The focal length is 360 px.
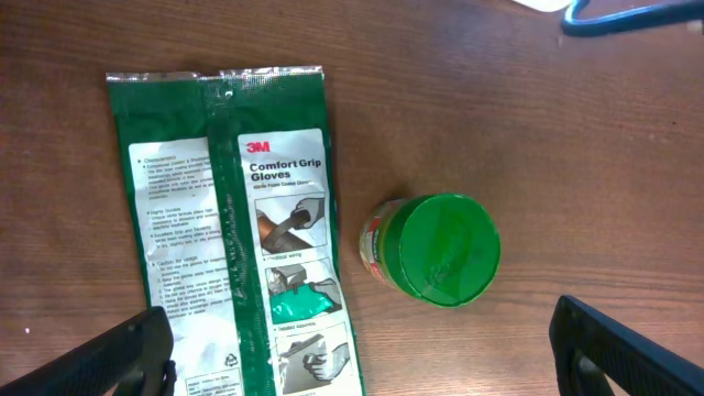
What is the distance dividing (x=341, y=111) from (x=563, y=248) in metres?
0.236

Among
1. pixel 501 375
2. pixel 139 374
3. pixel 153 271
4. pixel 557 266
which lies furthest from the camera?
pixel 557 266

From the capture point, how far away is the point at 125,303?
0.236 meters

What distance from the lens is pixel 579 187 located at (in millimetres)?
335

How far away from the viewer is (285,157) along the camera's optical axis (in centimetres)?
25.3

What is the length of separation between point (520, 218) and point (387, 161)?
5.25 inches

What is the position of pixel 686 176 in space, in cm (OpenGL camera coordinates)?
(35.1, 2.3, -37.1)

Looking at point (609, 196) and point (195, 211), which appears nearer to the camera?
point (195, 211)

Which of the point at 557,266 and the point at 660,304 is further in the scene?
the point at 660,304

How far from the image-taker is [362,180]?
0.928 ft

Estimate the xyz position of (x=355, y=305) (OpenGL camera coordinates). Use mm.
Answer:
(3, -82, -274)

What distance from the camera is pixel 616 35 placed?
362 millimetres

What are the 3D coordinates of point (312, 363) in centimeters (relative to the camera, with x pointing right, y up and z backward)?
(-2.7, -11.3, -24.4)

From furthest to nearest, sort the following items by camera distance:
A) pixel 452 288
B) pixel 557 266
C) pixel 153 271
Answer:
1. pixel 557 266
2. pixel 153 271
3. pixel 452 288

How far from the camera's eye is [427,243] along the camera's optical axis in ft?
0.660

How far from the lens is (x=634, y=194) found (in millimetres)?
352

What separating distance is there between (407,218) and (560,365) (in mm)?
117

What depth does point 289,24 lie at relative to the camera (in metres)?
0.278

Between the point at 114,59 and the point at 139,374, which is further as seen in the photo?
the point at 114,59

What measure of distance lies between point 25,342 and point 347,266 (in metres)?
0.210

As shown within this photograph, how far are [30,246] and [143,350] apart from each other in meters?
0.214

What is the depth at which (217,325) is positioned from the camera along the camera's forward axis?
23.7 centimetres

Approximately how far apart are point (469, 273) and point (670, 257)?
0.969ft
